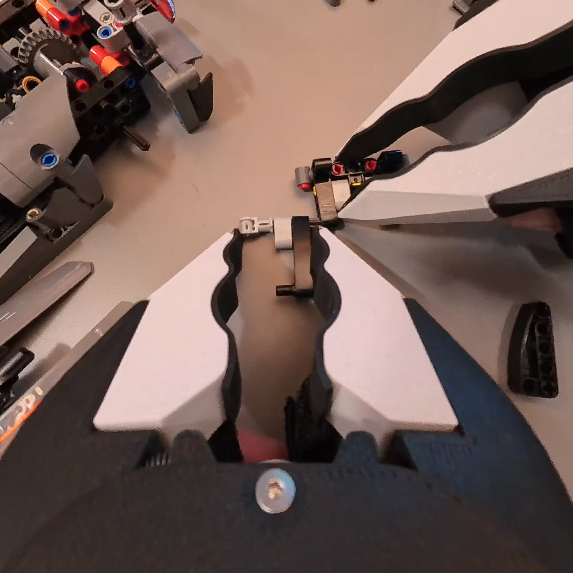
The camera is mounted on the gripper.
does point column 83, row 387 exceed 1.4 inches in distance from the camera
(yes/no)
Yes
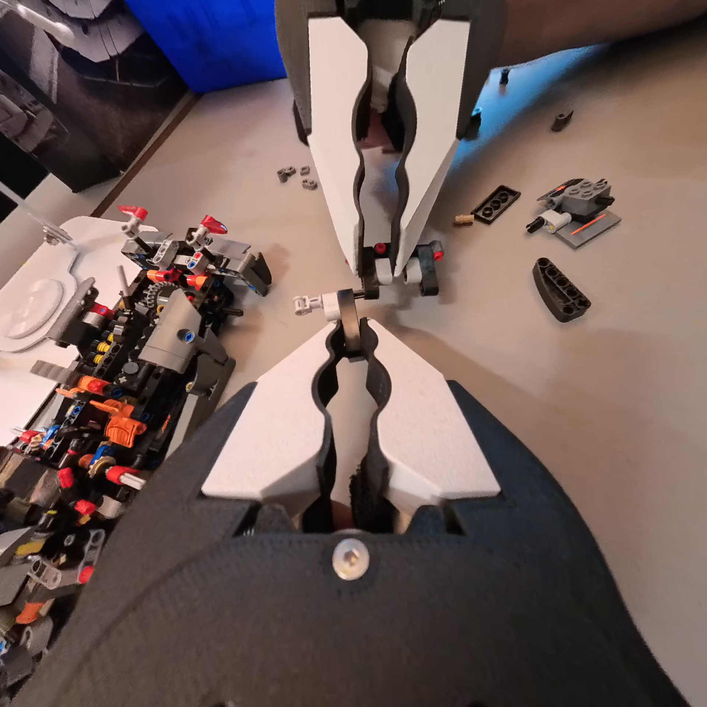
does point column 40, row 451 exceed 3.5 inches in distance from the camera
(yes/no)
Yes
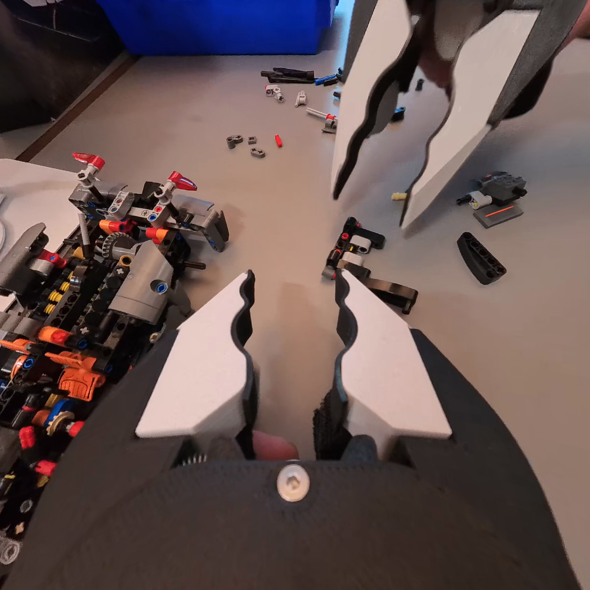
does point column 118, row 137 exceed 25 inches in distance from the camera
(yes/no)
No
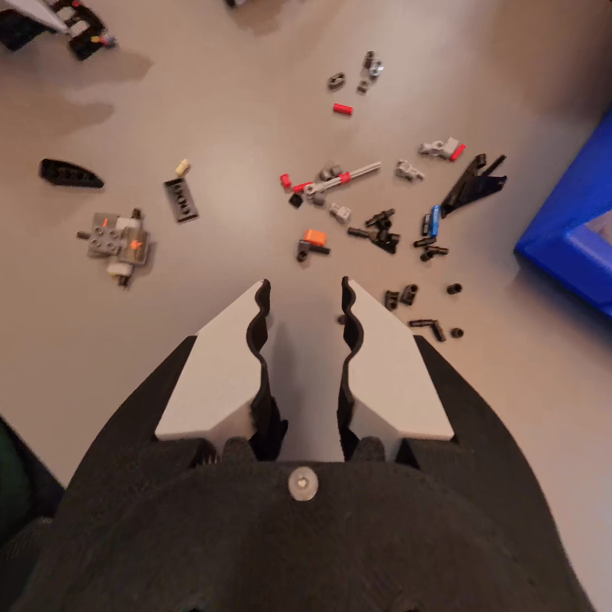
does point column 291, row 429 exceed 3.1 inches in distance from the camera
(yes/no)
Yes
